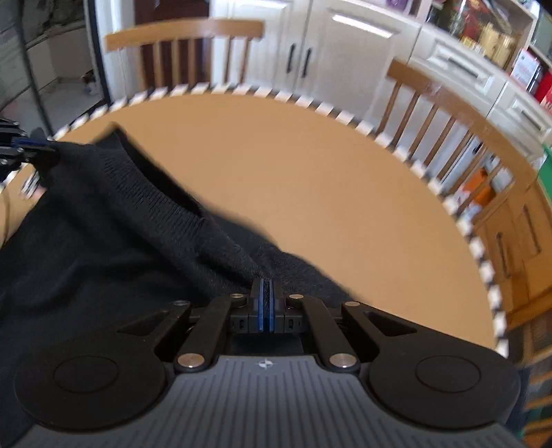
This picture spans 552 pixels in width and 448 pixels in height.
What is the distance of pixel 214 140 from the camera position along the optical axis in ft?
1.214

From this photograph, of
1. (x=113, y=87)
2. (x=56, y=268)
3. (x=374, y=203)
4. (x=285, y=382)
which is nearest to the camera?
(x=285, y=382)

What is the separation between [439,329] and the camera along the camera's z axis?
247 mm

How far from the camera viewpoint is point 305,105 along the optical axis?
1.515 feet

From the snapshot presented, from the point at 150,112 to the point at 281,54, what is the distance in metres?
0.761

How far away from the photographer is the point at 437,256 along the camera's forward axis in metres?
0.306

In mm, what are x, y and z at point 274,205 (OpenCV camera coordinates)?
(0, -34, 314)

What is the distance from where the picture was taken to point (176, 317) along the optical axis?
0.080m

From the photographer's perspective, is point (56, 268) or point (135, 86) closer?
point (56, 268)

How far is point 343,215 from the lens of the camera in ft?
1.048

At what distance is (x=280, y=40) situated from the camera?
33.15 inches

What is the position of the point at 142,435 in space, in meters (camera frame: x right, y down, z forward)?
(-0.024, 0.037, 0.032)

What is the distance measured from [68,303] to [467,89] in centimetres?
124.1

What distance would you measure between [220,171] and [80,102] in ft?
8.128

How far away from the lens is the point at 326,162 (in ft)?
1.220

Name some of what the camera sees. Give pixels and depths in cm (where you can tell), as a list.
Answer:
- ribbed hem (148, 179)
- sweater (104, 241): 19.3 cm
- table (311, 179): 34.7 cm

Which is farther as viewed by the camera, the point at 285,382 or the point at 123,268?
the point at 123,268

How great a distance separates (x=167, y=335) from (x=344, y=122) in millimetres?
477
